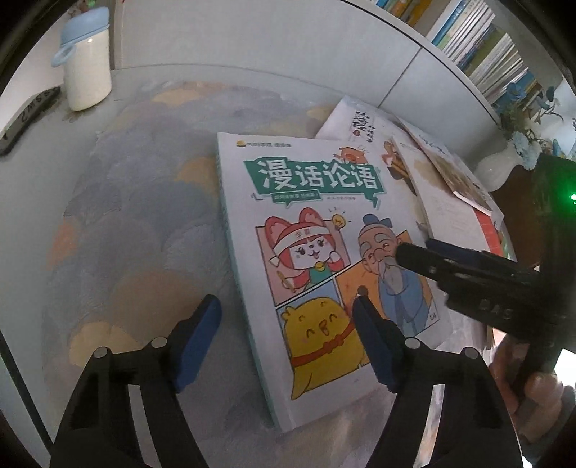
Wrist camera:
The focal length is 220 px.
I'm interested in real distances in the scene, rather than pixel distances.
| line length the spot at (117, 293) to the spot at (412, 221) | 25.1 centimeters |
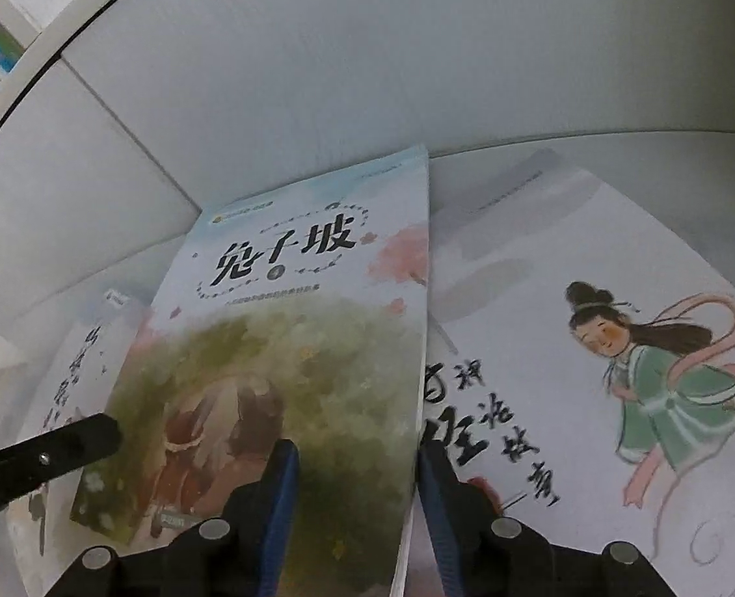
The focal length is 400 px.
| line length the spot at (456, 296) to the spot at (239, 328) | 10.1 centimeters |
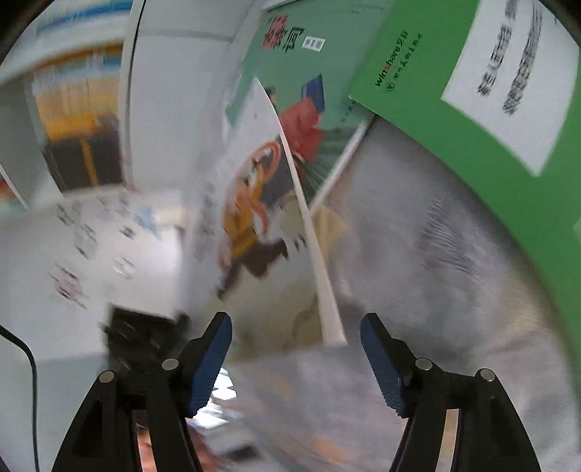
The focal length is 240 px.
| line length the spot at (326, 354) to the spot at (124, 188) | 73.7 centimeters |
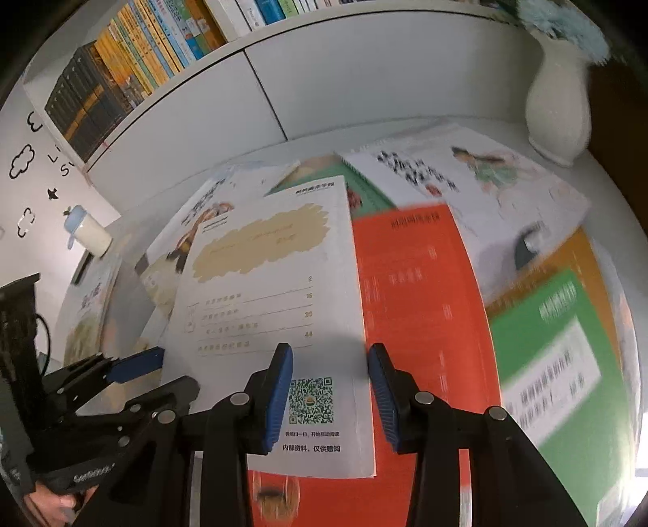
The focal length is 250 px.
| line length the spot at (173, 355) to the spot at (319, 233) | 15.2 centimeters |
